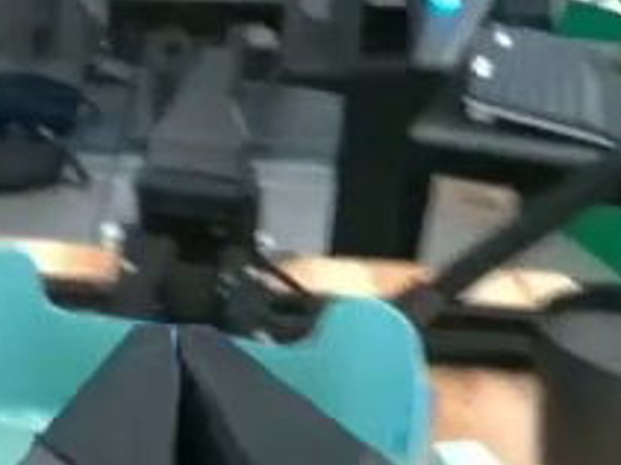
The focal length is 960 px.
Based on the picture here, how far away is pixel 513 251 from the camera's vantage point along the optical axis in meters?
0.751

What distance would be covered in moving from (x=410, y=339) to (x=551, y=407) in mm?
145

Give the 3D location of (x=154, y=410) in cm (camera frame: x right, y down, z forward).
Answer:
(-1.3, 1.5, 8.1)

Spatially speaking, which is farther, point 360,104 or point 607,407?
point 360,104

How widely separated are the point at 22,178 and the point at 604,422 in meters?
2.706

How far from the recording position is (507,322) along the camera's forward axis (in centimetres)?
81.9

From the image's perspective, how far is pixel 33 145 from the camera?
312.4 centimetres

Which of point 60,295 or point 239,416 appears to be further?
point 60,295

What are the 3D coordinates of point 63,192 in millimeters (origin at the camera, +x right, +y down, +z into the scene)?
(-821, -132, 3091)

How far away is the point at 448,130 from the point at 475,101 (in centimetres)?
5.3

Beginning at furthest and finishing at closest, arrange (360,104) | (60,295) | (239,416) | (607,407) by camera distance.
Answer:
(360,104) > (60,295) > (607,407) > (239,416)

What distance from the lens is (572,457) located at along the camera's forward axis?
64.3 cm

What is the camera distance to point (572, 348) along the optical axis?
621mm

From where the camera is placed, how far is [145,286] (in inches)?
27.24

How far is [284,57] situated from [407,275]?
55.1cm

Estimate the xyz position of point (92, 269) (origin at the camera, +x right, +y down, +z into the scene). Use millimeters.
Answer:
(-190, 33, 816)

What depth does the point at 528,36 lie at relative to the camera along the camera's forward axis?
4.688 feet

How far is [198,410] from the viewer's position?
3.39 inches

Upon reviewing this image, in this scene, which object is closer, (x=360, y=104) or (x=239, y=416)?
(x=239, y=416)

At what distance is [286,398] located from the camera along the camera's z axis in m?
0.086

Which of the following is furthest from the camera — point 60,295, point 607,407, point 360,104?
point 360,104

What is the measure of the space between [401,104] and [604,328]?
0.531m

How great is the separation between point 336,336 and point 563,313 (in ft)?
0.545
